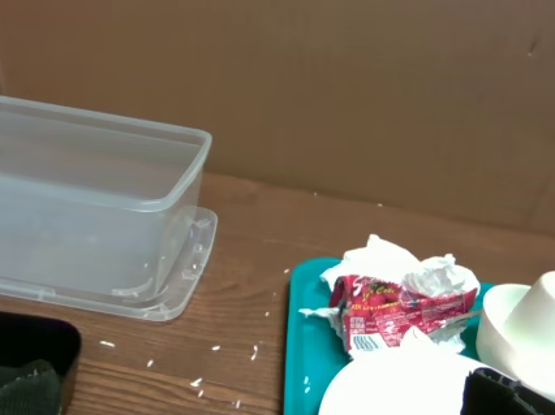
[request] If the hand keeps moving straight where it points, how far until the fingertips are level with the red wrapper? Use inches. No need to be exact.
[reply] 8 inches
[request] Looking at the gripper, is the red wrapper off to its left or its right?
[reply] right
